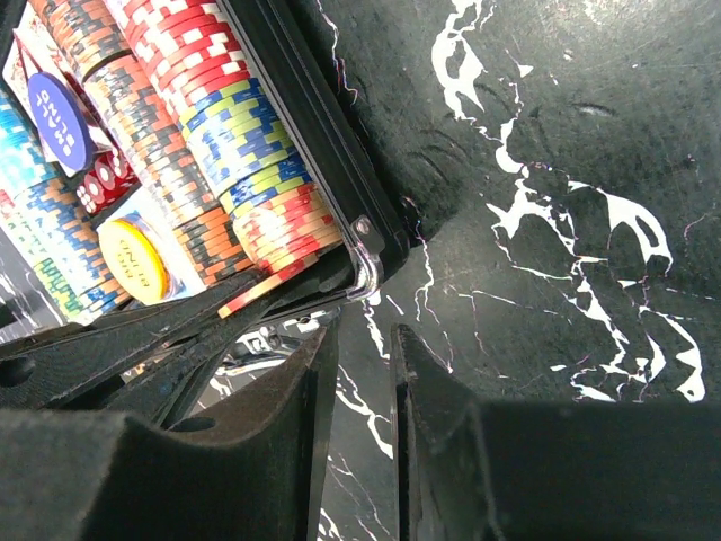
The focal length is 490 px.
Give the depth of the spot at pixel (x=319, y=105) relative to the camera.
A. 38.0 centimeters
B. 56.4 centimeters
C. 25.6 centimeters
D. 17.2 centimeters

D

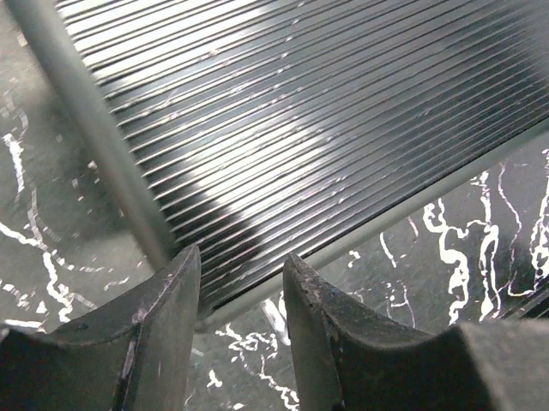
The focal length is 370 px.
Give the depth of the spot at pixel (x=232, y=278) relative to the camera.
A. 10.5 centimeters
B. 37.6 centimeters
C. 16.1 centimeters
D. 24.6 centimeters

C

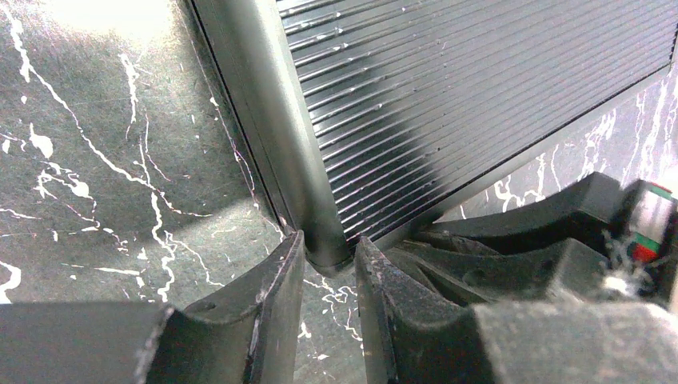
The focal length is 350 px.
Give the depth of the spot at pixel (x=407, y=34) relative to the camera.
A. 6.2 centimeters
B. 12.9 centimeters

B

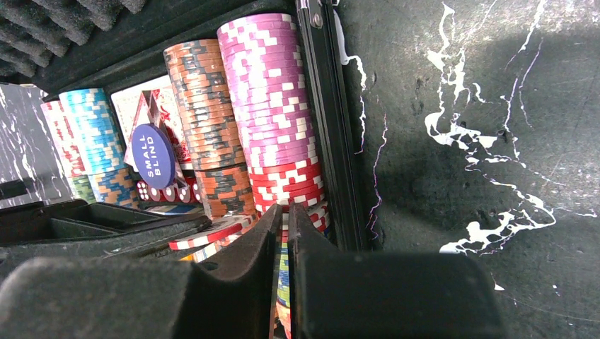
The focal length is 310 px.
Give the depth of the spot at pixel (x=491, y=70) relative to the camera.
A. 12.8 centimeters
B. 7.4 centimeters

A

